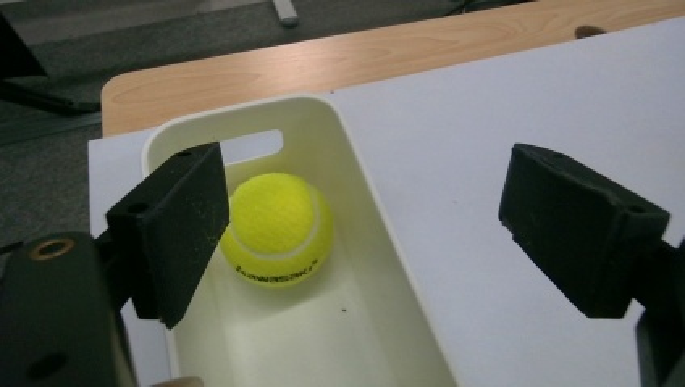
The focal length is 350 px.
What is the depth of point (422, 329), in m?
0.14
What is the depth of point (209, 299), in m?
0.21
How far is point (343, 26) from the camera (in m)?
1.47
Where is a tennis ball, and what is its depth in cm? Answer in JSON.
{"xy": [277, 239], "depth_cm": 19.0}
